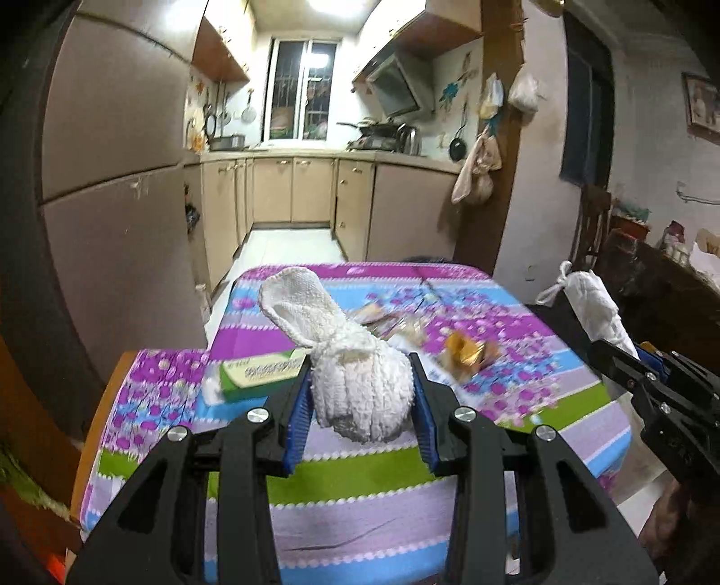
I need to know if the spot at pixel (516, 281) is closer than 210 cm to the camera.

yes

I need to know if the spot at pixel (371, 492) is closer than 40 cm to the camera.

yes

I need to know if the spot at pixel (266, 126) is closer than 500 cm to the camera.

yes

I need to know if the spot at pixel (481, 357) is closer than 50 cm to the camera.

yes

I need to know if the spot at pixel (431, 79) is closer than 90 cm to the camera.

no

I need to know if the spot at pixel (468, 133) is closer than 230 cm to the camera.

yes

